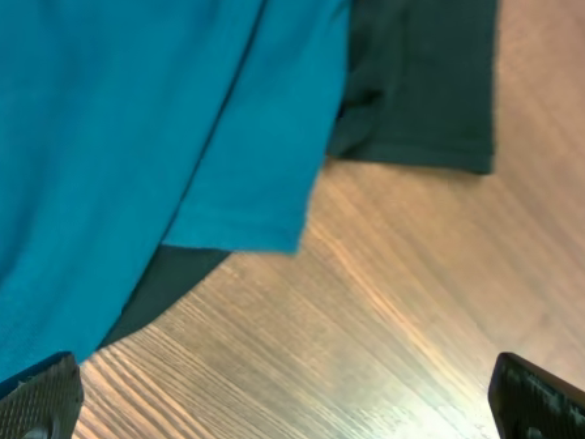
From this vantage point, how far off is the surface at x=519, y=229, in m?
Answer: 0.32m
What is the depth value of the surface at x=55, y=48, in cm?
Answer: 19cm
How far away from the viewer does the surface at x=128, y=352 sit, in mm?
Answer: 231mm
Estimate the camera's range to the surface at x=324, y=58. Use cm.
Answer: 23cm
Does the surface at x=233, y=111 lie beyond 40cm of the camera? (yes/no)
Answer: No
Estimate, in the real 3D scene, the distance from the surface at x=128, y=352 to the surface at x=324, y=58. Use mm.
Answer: 193mm
